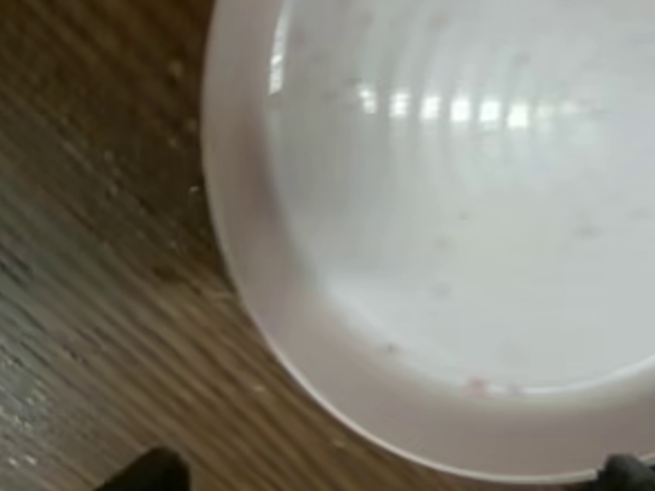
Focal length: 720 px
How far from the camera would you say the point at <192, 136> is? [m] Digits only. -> 0.148
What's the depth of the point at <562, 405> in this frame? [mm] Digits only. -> 193
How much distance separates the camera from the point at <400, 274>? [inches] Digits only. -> 6.6
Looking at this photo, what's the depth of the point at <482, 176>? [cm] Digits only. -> 16.2
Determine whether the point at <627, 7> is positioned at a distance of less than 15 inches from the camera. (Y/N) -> Y
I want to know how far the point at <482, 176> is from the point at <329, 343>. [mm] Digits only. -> 53
